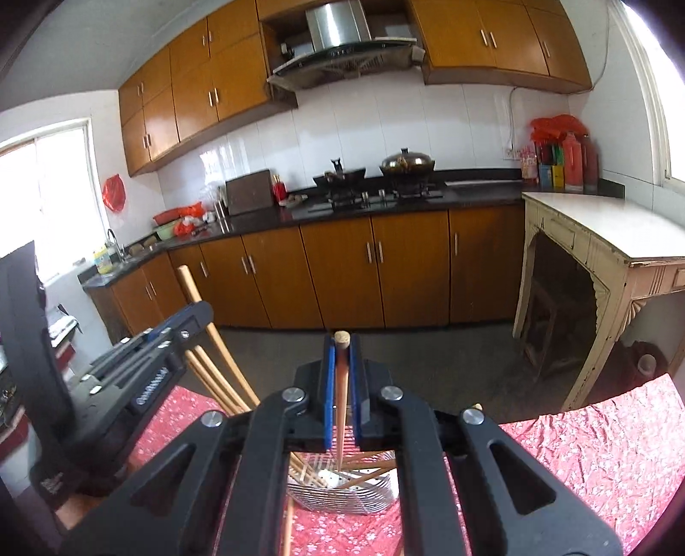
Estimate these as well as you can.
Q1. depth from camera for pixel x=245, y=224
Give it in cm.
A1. about 154.0 centimetres

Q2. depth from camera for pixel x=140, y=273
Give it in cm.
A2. about 139.7 centimetres

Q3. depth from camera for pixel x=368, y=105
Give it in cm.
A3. about 143.0 centimetres

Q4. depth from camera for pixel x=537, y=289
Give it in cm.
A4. about 91.2 centimetres

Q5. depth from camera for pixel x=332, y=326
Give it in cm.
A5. about 158.0 centimetres

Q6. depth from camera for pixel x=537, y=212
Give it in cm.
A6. about 83.7 centimetres

